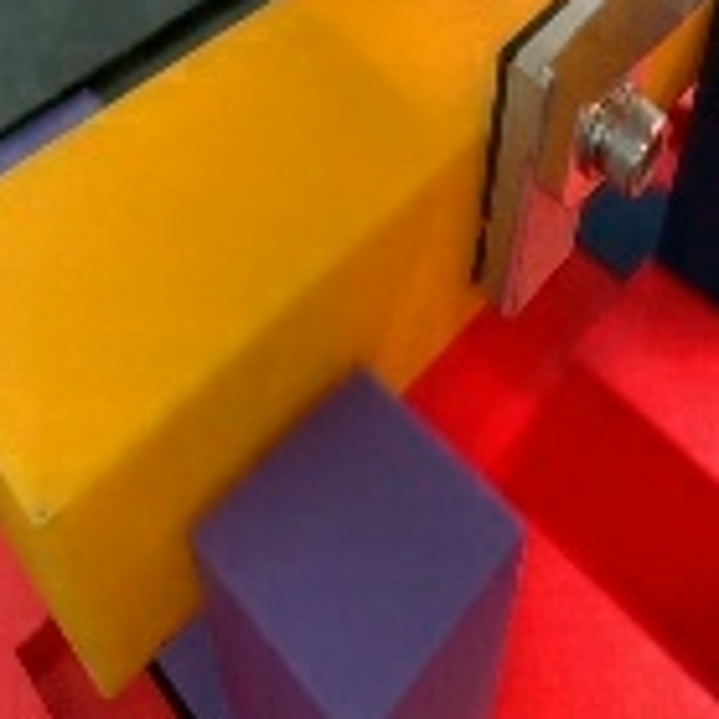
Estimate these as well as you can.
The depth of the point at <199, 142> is 11.2 cm.
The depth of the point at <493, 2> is 12.9 cm.
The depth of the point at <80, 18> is 32.9 cm.
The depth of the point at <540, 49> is 10.8 cm.
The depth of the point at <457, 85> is 11.9 cm.
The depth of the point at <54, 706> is 15.7 cm.
